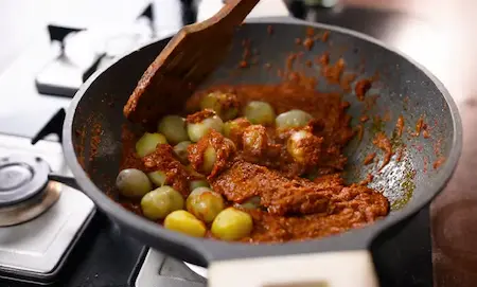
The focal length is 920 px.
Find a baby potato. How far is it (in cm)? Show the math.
Location: (161, 202)
Endpoints: (142, 210), (181, 195)
Size in pixels = sqrt((181 - 142)^2 + (210 - 195)^2) = 42 px
Physical size ≈ 3.6 cm
Distance from the camera = focal length * physical size / size in pixels = 920 * 3.6 / 42 = 78.9 cm
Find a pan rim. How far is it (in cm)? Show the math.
Location: (272, 249)
Endpoints: (82, 189), (457, 160)
Size in pixels = sqrt((457 - 82)^2 + (189 - 160)^2) = 376 px
Physical size ≈ 26.5 cm
Distance from the camera = focal length * physical size / size in pixels = 920 * 26.5 / 376 = 64.8 cm
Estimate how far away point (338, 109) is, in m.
0.913
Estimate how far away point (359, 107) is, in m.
0.907
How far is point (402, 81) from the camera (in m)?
0.859
